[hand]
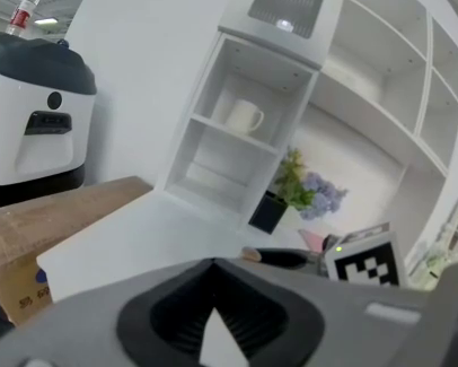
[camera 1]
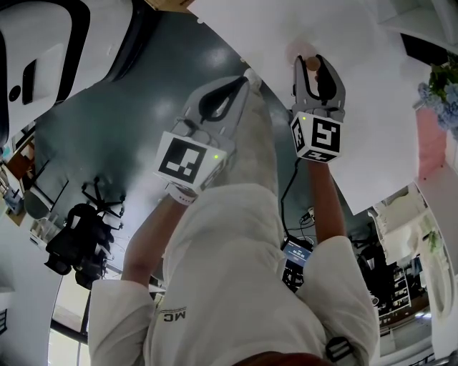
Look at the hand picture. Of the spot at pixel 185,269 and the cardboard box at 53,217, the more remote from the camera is the cardboard box at 53,217.
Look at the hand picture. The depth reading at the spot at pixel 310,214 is 447 mm.
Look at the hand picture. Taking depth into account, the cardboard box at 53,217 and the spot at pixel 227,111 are 675 mm apart.
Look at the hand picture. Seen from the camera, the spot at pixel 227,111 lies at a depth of 662 mm.
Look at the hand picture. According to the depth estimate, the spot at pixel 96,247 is 219 mm from the camera.
